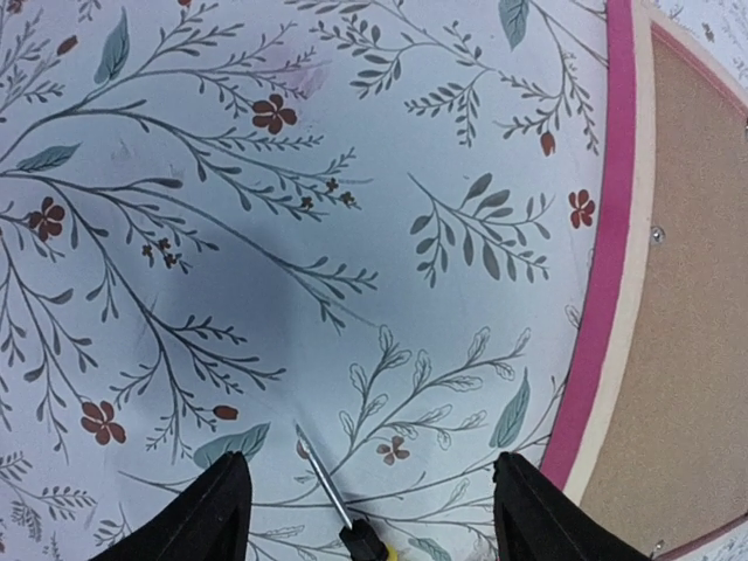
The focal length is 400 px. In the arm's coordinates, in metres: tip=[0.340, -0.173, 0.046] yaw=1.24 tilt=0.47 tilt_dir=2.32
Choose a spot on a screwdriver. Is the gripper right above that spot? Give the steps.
Screwdriver: pixel (365, 546)
Where the gripper would land: (345, 417)
Gap right in the picture ≈ 0.003 m
Gap up in the picture ≈ -0.049 m
Picture right, in the arm's axes = (cos(yaw), sin(yaw)) = (cos(1.24), sin(1.24)) = (0.325, 0.946)
Picture up, in the arm's axes = (-sin(yaw), cos(yaw)) = (-0.946, 0.325)
Move = gap right × picture right + gap up × picture up = 0.003 × (0.325, 0.946) + (-0.049) × (-0.946, 0.325) = (0.047, -0.013) m
New position = tip + move = (0.340, -0.173) + (0.047, -0.013) = (0.387, -0.186) m
Length of the move = √(0.047² + (-0.013)²) = 0.049 m
Lined up (within 0.02 m)? 0.049 ≥ 0.02, so no
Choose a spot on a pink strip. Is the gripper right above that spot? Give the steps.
Pink strip: pixel (603, 289)
Where the gripper would land: (345, 417)
Gap right in the picture ≈ 0.105 m
Gap up in the picture ≈ 0.043 m
Picture right, in the arm's axes = (cos(yaw), sin(yaw)) = (cos(1.24), sin(1.24)) = (0.325, 0.946)
Picture up, in the arm's axes = (-sin(yaw), cos(yaw)) = (-0.946, 0.325)
Move = gap right × picture right + gap up × picture up = 0.105 × (0.325, 0.946) + 0.043 × (-0.946, 0.325) = (-0.007, 0.113) m
New position = tip + move = (0.340, -0.173) + (-0.007, 0.113) = (0.333, -0.060) m
Length of the move = √((-0.007)² + 0.113²) = 0.113 m
Lined up (within 0.02 m)? 0.113 ≥ 0.02, so no
